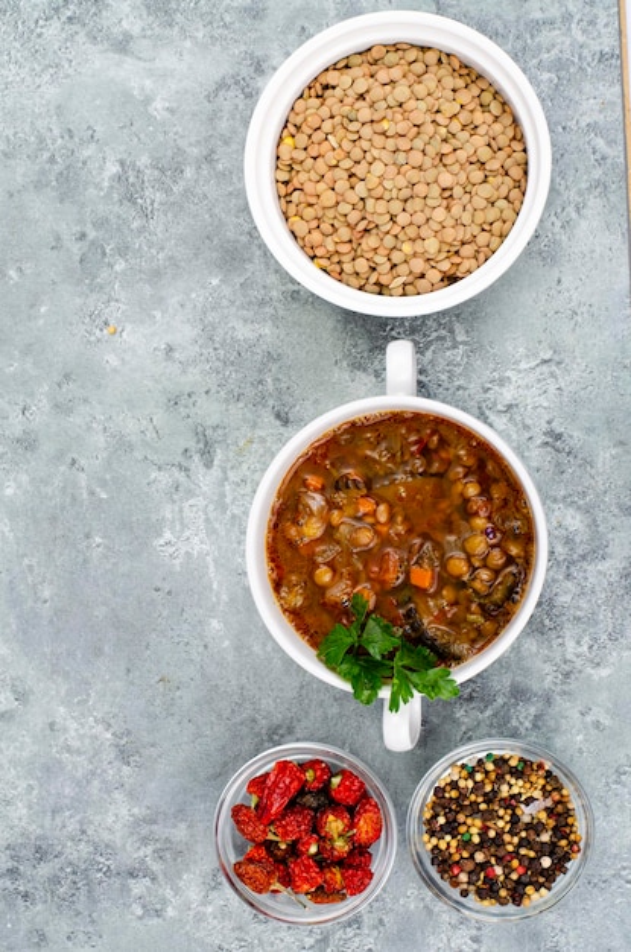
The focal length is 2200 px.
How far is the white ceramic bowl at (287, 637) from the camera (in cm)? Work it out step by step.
Opposite edges: (287, 654), (503, 440)
Real span ≈ 13.6 cm
Span in the image = √((503 - 287)² + (654 - 440)²) = 304 px
Distance from the camera = focal length × real span / span in the image = 2200 × 13.6 / 304 = 98.4 cm
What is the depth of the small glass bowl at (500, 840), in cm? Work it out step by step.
Opposite edges: (407, 830), (593, 830)
Real span ≈ 8.8 cm
Span in the image = 593 - 407 = 186 px
Distance from the camera = focal length × real span / span in the image = 2200 × 8.8 / 186 = 104.1 cm
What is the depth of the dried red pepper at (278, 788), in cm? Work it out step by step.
Opposite edges: (300, 767), (259, 818)
Real span ≈ 3.1 cm
Span in the image = √((300 - 259)² + (818 - 767)²) = 65 px
Distance from the camera = focal length × real span / span in the image = 2200 × 3.1 / 65 = 104.9 cm
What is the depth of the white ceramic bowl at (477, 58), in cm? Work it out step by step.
Opposite edges: (242, 164), (551, 164)
Real span ≈ 14.1 cm
Span in the image = 551 - 242 = 309 px
Distance from the camera = focal length × real span / span in the image = 2200 × 14.1 / 309 = 100.4 cm
